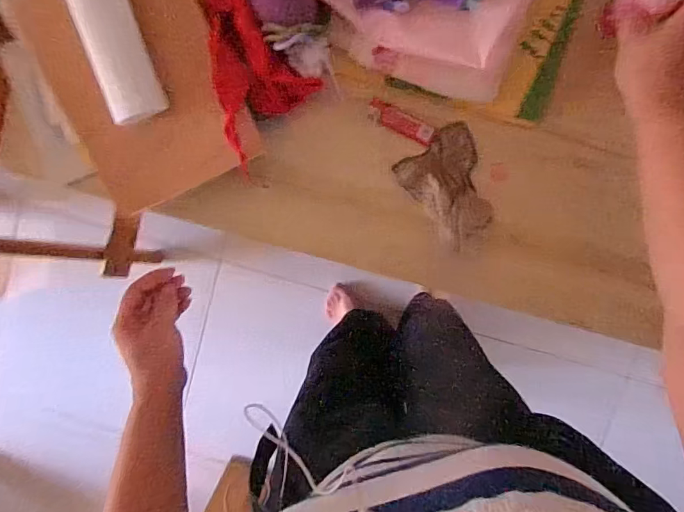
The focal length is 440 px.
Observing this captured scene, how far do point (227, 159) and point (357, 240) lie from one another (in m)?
0.179

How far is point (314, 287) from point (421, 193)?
89.8 cm

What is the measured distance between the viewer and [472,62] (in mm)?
448

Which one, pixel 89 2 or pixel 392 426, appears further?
pixel 392 426

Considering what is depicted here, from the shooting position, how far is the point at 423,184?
50.3 cm

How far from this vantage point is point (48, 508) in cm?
162.5

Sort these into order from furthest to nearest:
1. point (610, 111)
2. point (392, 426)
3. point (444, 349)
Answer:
point (444, 349) → point (392, 426) → point (610, 111)

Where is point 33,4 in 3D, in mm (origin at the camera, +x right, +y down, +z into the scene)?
(-293, -239, 422)

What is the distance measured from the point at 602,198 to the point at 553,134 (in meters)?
0.094

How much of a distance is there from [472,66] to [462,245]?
187 mm

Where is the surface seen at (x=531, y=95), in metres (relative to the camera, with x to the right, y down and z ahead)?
(0.215, -0.183, 0.505)

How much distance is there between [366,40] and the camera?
46.4 centimetres

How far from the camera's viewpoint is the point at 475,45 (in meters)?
0.441

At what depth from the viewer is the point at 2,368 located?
1419 mm

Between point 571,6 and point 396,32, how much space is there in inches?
7.56

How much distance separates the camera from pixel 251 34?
0.447m

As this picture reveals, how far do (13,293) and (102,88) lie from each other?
1272 mm

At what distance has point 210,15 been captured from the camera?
44.4cm

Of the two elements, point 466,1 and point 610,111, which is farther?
point 610,111

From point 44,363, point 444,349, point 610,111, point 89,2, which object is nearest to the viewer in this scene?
point 89,2

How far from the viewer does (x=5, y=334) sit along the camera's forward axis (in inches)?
55.39

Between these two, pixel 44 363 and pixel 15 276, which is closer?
pixel 15 276

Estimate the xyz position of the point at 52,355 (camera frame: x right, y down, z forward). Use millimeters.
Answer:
(-1023, 352, 1573)
